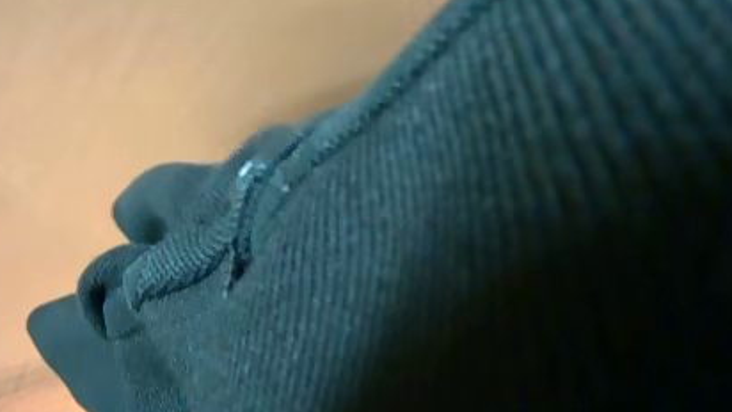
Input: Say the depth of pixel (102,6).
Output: About 20.2 cm from the camera.
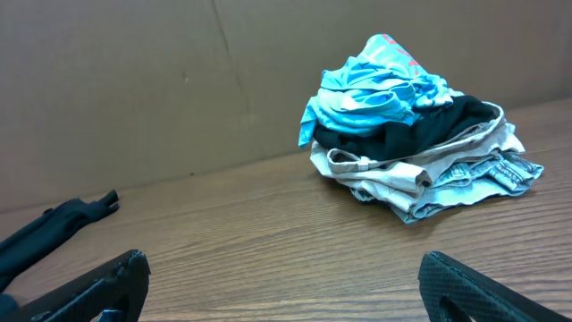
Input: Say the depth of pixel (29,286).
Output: About 45.4 cm from the camera.
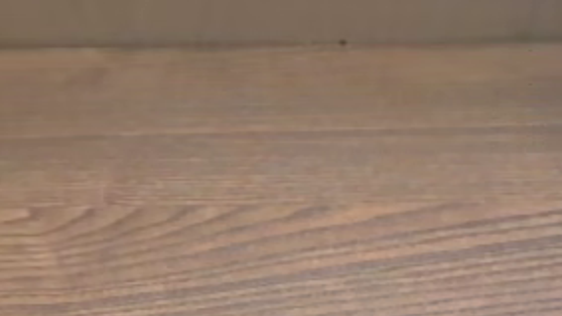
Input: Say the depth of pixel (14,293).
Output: About 32.4 cm from the camera.
